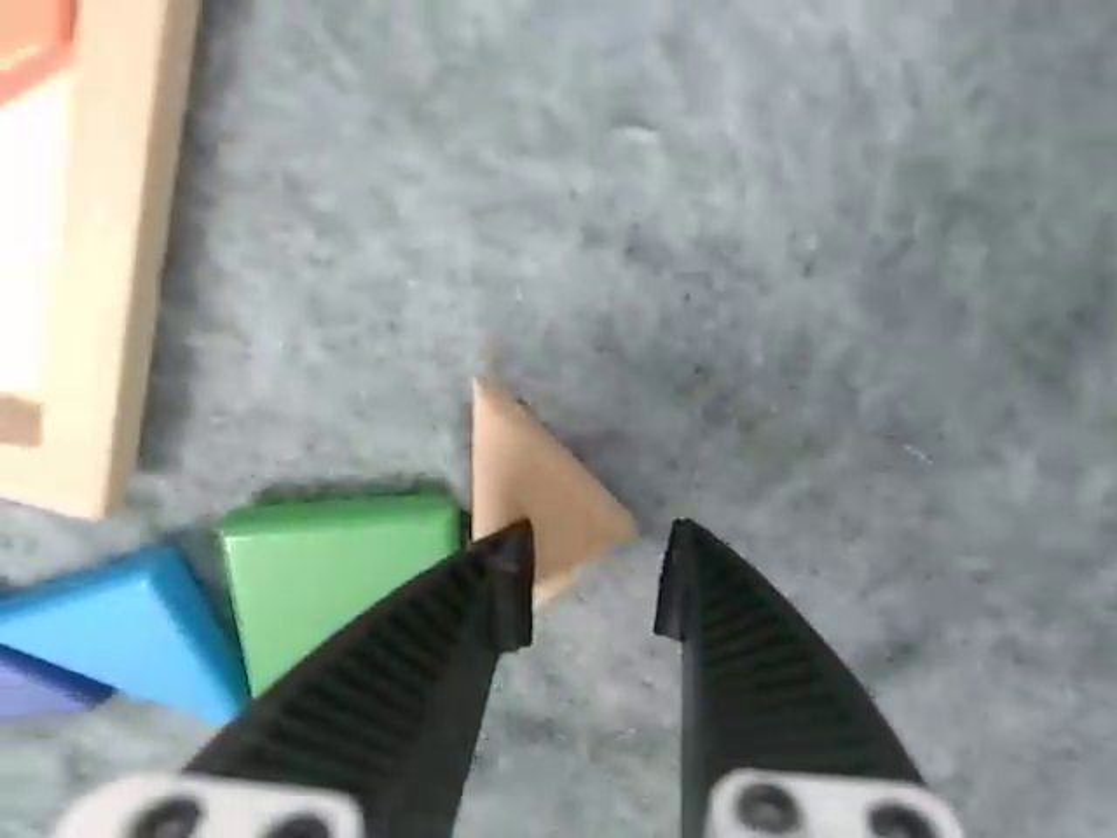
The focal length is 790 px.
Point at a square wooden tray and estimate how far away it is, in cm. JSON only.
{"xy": [79, 315], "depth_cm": 10.2}
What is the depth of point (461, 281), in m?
0.112
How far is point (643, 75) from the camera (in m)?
0.101
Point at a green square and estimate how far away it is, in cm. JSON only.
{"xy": [308, 566], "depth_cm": 12.0}
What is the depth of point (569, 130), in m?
0.103
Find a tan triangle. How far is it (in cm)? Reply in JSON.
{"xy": [529, 479], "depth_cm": 11.8}
